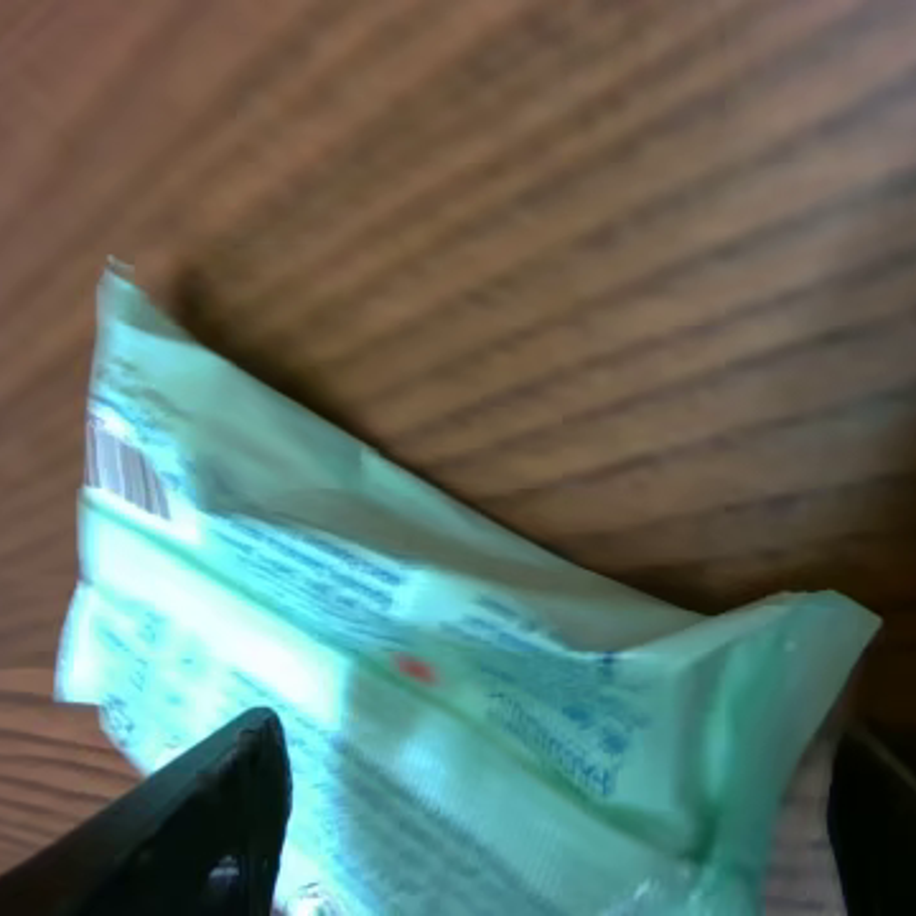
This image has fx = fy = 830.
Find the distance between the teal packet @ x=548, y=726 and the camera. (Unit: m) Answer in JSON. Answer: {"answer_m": 0.098}
